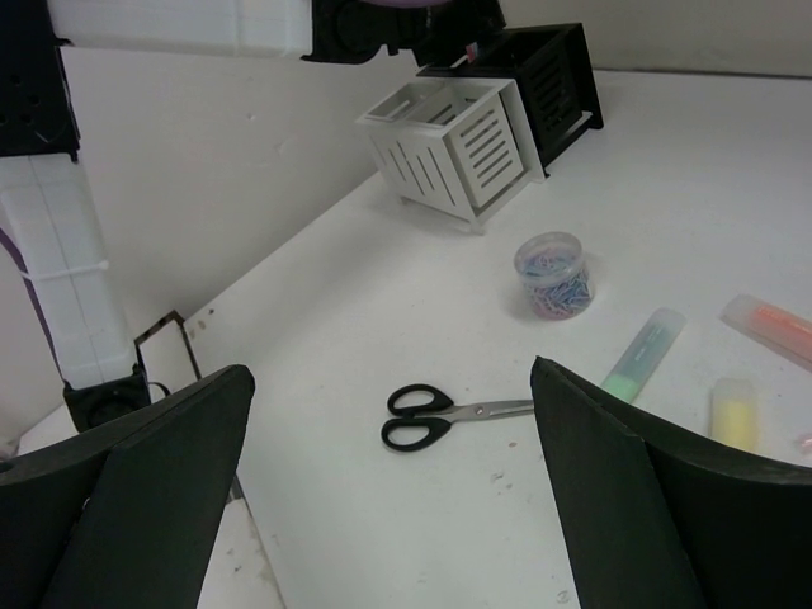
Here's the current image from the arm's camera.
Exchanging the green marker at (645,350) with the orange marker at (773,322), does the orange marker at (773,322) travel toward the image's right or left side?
left
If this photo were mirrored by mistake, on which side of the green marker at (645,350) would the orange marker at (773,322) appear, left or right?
left
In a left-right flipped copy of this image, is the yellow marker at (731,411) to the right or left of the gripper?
left
